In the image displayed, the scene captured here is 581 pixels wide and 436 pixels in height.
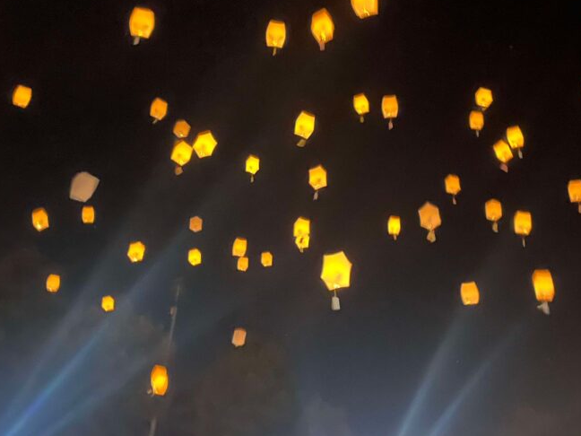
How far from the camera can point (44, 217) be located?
1086 centimetres

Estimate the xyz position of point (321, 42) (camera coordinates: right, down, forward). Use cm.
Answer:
(29, -166, 645)

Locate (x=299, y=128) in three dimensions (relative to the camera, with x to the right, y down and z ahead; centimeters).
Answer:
(12, -111, 850)

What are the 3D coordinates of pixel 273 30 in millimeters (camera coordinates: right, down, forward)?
(-167, -1905, 6878)

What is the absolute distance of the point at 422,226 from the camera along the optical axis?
1166 centimetres

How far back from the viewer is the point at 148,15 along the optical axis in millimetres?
6897

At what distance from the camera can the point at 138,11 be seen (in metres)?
6.81

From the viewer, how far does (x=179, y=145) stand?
9130 mm

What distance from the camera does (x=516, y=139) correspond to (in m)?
8.71

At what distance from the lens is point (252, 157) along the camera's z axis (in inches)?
396

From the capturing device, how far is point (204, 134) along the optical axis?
378 inches

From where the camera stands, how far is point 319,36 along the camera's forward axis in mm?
6601
